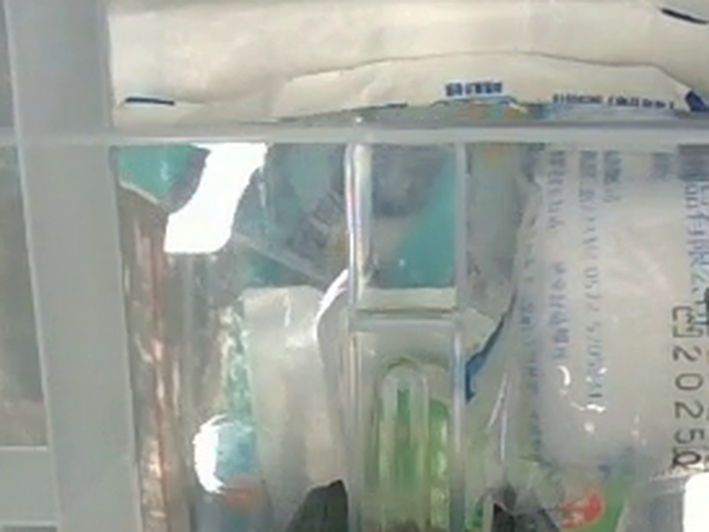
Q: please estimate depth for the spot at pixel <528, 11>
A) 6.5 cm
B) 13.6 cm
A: B) 13.6 cm
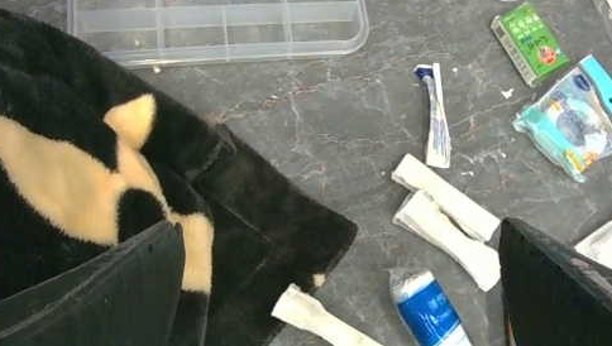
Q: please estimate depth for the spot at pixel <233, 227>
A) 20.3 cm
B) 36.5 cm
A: B) 36.5 cm
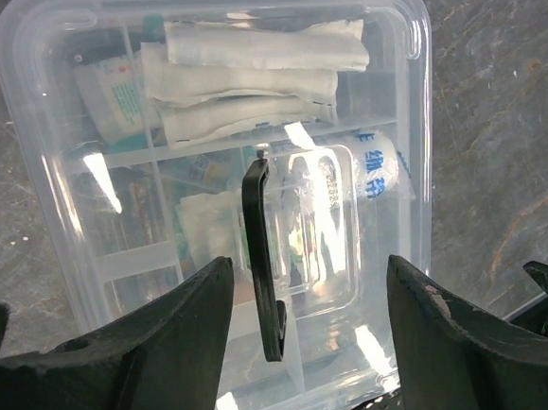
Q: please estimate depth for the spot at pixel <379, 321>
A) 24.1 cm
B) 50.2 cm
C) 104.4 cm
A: A) 24.1 cm
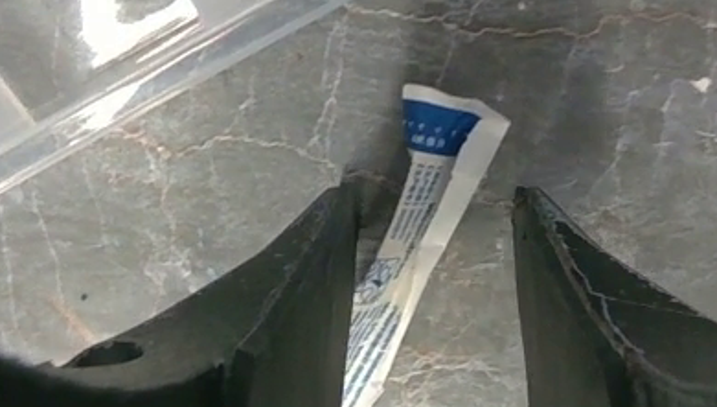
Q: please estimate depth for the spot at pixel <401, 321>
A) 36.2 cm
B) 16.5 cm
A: B) 16.5 cm
